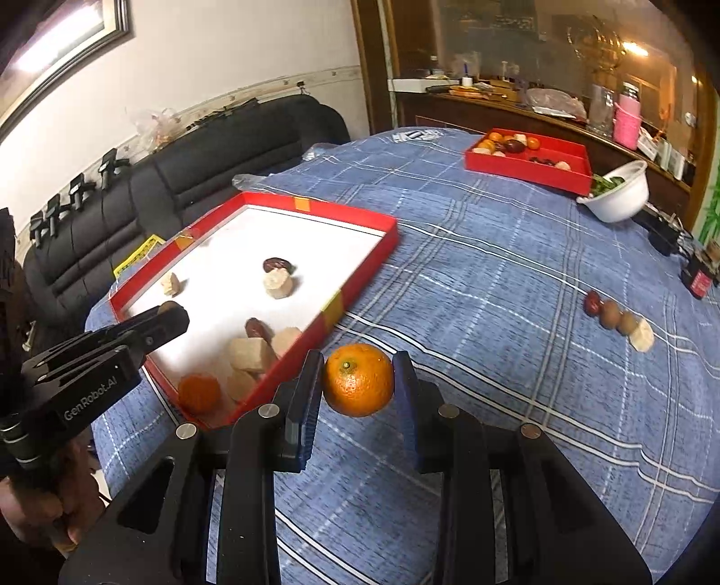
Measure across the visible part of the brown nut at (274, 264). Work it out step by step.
Actual span ≈ 3.0 cm
Edge pixels: (262, 264), (292, 265)
Apparent span = sqrt((292 - 262)^2 + (265 - 264)^2) = 30 px
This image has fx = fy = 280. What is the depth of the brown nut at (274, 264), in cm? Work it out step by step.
Distance from the camera = focal length * actual span / apparent span = 280 * 3.0 / 30 = 28.0 cm
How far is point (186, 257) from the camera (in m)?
0.33
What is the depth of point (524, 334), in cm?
19.5
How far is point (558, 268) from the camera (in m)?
0.24
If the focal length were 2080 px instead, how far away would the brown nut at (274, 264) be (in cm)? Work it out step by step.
Distance from the camera = focal length * actual span / apparent span = 2080 * 3.0 / 30 = 208.0 cm
